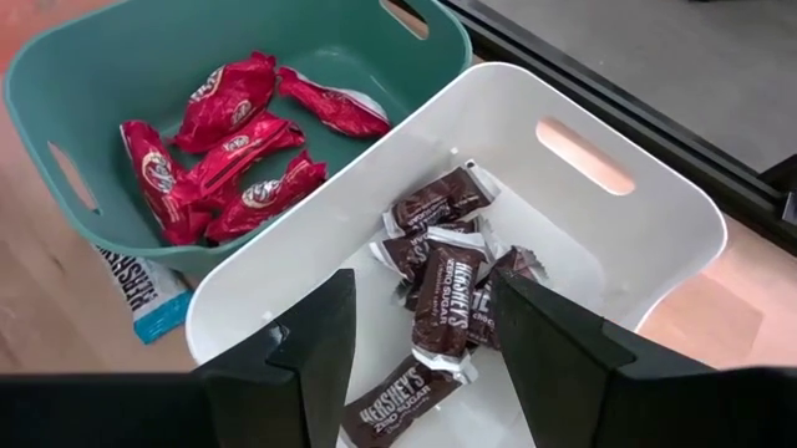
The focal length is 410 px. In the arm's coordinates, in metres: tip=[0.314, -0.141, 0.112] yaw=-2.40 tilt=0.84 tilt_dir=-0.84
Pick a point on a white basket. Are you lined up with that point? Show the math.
White basket: pixel (620, 247)
Spot straight below the gripper: (417, 351)
Offset right in the image ≈ 0.108 m
Offset up in the image ≈ 0.053 m
Image right, in the arm's axes = (cos(yaw), sin(yaw)) = (cos(-2.40), sin(-2.40)) = (-0.737, -0.675)
Image up, in the arm's axes = (-sin(yaw), cos(yaw)) = (0.675, -0.737)
Move = offset right * image right + offset up * image up = 0.108 * (-0.737, -0.675) + 0.053 * (0.675, -0.737) = (-0.044, -0.112) m
Target = tip + move = (0.314, -0.141) + (-0.044, -0.112) = (0.270, -0.253) m
Length of the move = sqrt((-0.044)^2 + (-0.112)^2) = 0.120 m
Lined up (within 0.02 m)? 0.120 >= 0.02, so no
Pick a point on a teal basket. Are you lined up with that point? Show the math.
Teal basket: pixel (115, 67)
Spot straight below the gripper: (417, 351)
Offset right in the image ≈ -0.168 m
Offset up in the image ≈ 0.146 m
Image right, in the arm's axes = (cos(yaw), sin(yaw)) = (cos(-2.40), sin(-2.40)) = (-0.737, -0.675)
Image up, in the arm's axes = (-sin(yaw), cos(yaw)) = (0.675, -0.737)
Move = offset right * image right + offset up * image up = -0.168 * (-0.737, -0.675) + 0.146 * (0.675, -0.737) = (0.222, 0.006) m
Target = tip + move = (0.314, -0.141) + (0.222, 0.006) = (0.536, -0.135) m
Length of the move = sqrt(0.222^2 + 0.006^2) = 0.222 m
Lined up (within 0.02 m)? 0.222 >= 0.02, so no
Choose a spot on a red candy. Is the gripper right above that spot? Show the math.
Red candy: pixel (350, 112)
Spot straight below the gripper: (417, 351)
Offset right in the image ≈ -0.040 m
Offset up in the image ≈ 0.148 m
Image right, in the arm's axes = (cos(yaw), sin(yaw)) = (cos(-2.40), sin(-2.40)) = (-0.737, -0.675)
Image up, in the arm's axes = (-sin(yaw), cos(yaw)) = (0.675, -0.737)
Move = offset right * image right + offset up * image up = -0.040 * (-0.737, -0.675) + 0.148 * (0.675, -0.737) = (0.129, -0.082) m
Target = tip + move = (0.314, -0.141) + (0.129, -0.082) = (0.443, -0.223) m
Length of the move = sqrt(0.129^2 + (-0.082)^2) = 0.153 m
Lined up (within 0.02 m)? 0.153 >= 0.02, so no
